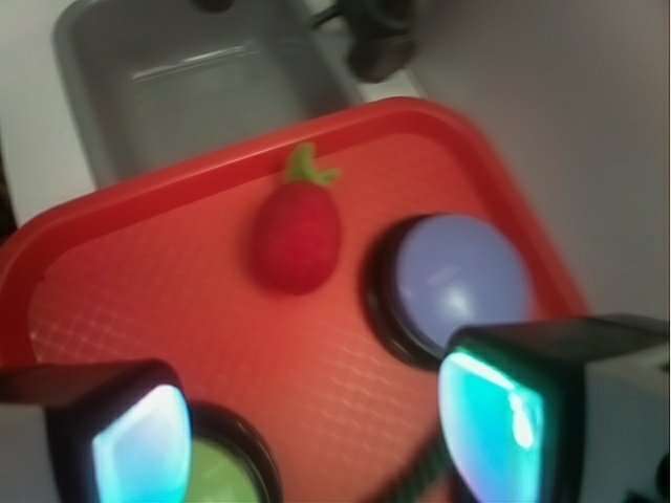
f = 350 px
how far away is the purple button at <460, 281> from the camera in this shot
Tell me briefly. The depth of the purple button at <460, 281> is 6.3 inches.
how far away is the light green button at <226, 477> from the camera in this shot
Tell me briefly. The depth of the light green button at <226, 477> is 5.0 inches.
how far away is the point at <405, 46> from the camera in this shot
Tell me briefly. The depth of the point at <405, 46> is 8.2 inches.
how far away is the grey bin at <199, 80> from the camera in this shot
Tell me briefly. The depth of the grey bin at <199, 80> is 10.4 inches.
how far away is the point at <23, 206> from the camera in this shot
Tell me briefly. The depth of the point at <23, 206> is 6.9 inches.
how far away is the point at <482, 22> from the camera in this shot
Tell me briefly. The depth of the point at <482, 22> is 7.5 inches.
